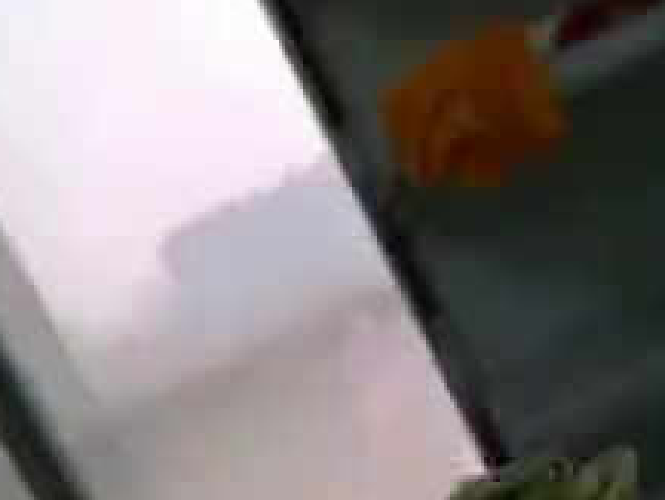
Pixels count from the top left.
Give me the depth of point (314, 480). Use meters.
~1.74 m
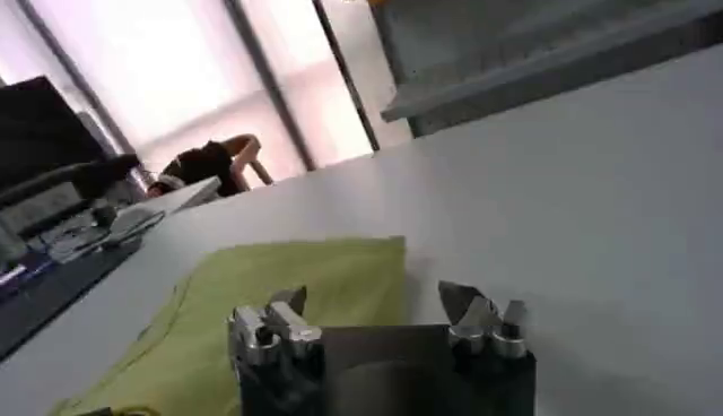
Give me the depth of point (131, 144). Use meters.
~2.38 m
